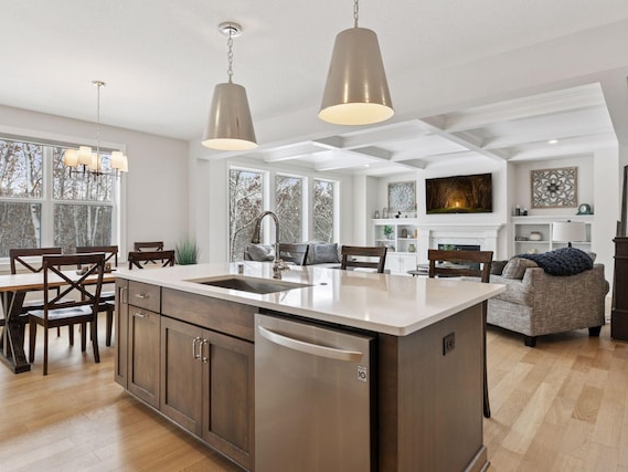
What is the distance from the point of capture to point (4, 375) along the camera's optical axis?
2.98 m

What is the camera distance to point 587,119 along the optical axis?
509cm

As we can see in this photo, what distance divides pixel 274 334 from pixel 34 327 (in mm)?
2730

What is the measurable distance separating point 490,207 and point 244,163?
466cm

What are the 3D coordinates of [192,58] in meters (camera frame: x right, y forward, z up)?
(-0.99, 3.20, 1.45)

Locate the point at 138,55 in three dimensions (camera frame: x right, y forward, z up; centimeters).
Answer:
(-142, 314, 145)

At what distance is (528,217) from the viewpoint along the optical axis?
24.2 ft

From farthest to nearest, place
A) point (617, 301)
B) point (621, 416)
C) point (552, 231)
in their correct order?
point (552, 231) → point (617, 301) → point (621, 416)

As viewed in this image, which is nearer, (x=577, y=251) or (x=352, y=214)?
(x=577, y=251)

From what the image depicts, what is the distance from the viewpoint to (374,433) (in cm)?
133

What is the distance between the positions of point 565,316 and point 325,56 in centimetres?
337

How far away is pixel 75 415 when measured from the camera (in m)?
2.38

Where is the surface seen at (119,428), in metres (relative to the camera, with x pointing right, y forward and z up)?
(-1.12, 2.25, -1.11)

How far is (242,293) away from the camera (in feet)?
5.95

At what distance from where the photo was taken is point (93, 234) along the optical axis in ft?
16.8

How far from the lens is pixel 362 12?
2607 millimetres

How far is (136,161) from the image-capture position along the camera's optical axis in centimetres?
551

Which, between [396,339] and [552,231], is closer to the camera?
[396,339]

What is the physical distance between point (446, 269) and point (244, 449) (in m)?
1.70

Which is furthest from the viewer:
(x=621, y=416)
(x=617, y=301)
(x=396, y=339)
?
(x=617, y=301)

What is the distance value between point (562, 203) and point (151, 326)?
7.45 metres

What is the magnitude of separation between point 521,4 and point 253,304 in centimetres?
249

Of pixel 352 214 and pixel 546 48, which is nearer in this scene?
pixel 546 48
